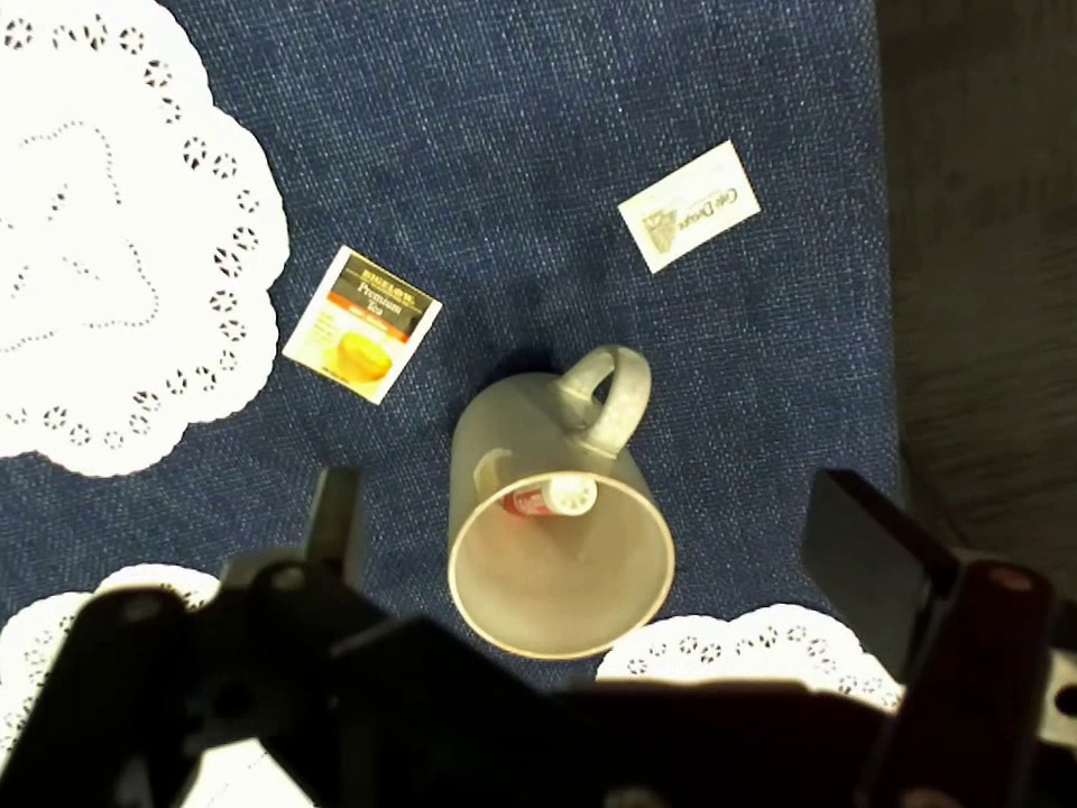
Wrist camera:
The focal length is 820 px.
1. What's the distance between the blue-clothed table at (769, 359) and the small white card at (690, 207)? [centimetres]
9 centimetres
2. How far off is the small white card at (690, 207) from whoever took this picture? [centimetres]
39 centimetres
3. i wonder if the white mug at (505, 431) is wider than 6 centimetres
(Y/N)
Y
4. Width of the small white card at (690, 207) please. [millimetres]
37 millimetres
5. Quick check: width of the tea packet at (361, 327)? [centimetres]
6 centimetres
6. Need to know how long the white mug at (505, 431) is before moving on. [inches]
5 inches
